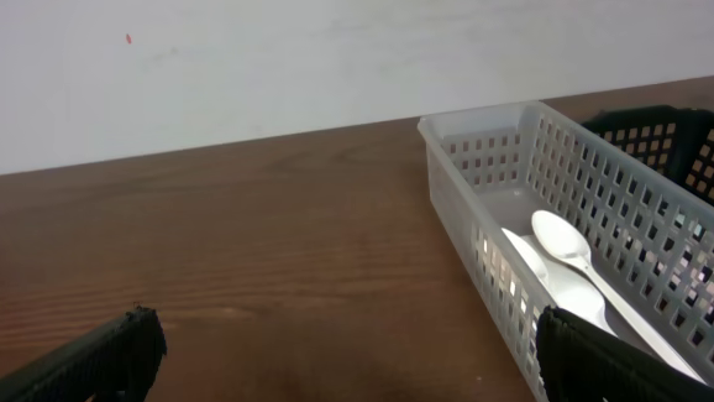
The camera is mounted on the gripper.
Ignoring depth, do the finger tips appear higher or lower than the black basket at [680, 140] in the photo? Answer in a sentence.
The finger tips are lower in the photo.
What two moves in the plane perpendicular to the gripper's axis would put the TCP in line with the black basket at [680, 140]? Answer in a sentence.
The gripper should go 30.3 cm to the right and 4.6 cm down.
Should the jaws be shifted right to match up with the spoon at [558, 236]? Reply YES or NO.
YES
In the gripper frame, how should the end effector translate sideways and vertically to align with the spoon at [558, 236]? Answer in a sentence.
In the gripper's frame, pointing the fingers straight at the spoon at [558, 236] calls for a shift of 18.1 cm to the right and 11.2 cm down.
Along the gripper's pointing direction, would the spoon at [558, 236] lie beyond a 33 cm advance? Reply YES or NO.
NO
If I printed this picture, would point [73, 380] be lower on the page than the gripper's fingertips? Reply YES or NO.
YES.
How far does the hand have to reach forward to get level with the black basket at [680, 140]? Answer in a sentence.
It's 27.1 cm.
